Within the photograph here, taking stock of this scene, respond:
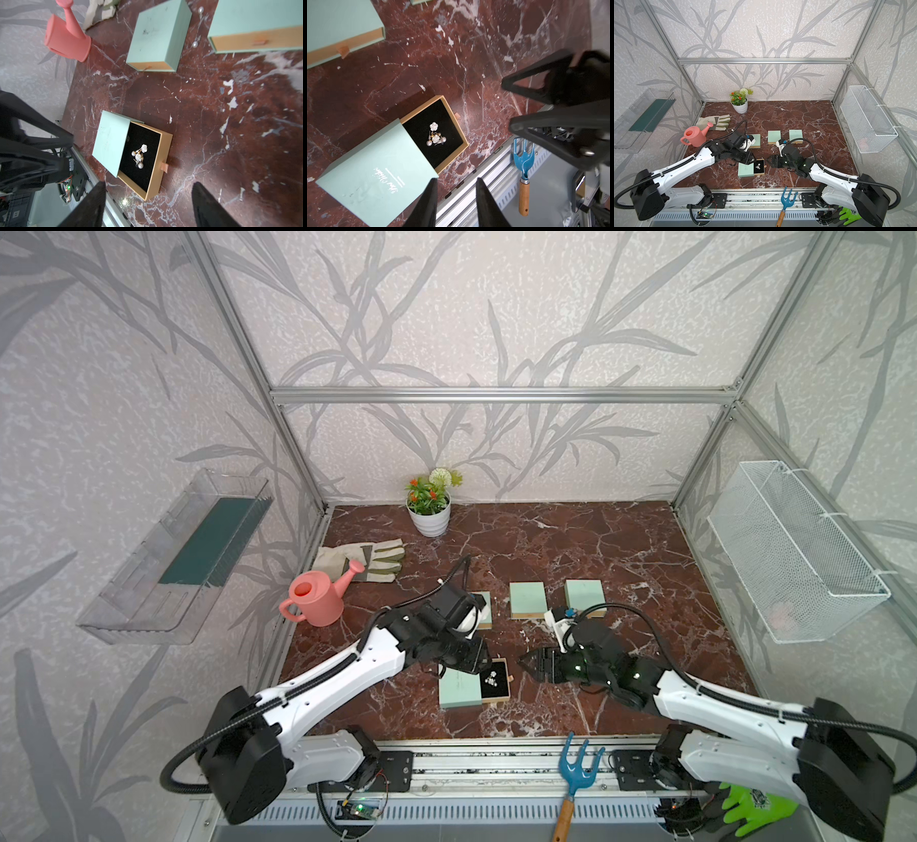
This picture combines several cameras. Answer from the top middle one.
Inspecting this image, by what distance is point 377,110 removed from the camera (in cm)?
16.8

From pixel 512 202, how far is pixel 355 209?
33.2 cm

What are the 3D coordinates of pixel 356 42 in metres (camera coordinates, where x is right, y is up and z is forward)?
(-0.109, 0.071, 0.134)

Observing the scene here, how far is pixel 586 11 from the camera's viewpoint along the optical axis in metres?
0.401

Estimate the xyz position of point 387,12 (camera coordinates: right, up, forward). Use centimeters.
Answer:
(-9.0, 12.0, 16.0)

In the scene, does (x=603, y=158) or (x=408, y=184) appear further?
(x=408, y=184)

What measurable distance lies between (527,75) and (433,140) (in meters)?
0.146

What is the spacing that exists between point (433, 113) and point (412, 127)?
0.035 meters

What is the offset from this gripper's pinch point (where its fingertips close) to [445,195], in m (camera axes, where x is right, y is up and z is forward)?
(-0.023, -0.092, 0.139)

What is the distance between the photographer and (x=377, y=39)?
153mm

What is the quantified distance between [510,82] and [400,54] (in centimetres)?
15.0

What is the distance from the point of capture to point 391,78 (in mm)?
171

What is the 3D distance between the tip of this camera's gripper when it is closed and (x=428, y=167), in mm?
89

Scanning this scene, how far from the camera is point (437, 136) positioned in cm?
18.7

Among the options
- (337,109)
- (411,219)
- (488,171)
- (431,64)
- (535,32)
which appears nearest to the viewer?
(411,219)

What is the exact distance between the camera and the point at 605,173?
0.597 metres

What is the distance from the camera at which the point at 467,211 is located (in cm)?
26.1

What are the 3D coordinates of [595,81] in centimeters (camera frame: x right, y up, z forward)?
(12.6, 2.7, 11.8)

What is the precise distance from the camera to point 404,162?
6.16 inches

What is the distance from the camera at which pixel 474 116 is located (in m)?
0.243

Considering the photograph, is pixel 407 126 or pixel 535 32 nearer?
pixel 407 126

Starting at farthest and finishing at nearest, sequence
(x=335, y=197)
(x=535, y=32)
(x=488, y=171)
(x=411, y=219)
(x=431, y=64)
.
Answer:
1. (x=535, y=32)
2. (x=488, y=171)
3. (x=431, y=64)
4. (x=335, y=197)
5. (x=411, y=219)

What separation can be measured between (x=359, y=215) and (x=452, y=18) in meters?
0.274

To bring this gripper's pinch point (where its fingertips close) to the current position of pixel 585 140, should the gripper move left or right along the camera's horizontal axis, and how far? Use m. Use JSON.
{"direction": "right", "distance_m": 0.109}

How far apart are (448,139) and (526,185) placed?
0.243m

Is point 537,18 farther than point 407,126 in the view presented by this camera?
Yes

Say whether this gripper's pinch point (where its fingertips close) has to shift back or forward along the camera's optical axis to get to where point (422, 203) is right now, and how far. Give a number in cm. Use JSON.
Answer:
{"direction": "back", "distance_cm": 2.5}
